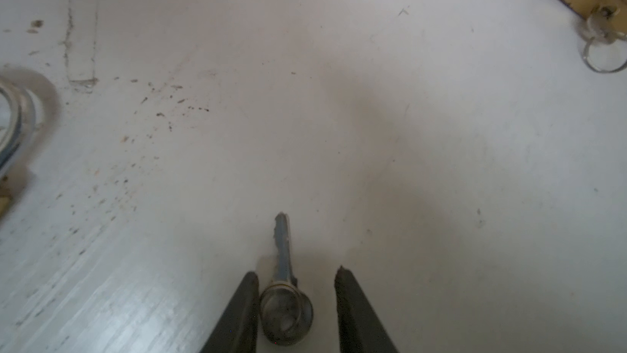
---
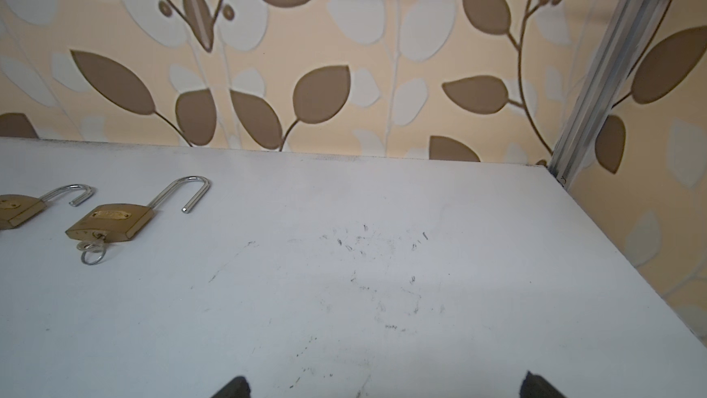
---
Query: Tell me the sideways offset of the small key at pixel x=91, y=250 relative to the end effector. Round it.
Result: Something like 29 centimetres left.
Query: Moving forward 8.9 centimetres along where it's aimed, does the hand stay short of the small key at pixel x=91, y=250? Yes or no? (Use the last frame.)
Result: yes
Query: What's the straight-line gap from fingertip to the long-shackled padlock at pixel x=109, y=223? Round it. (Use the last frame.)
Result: The gap is 35 centimetres.
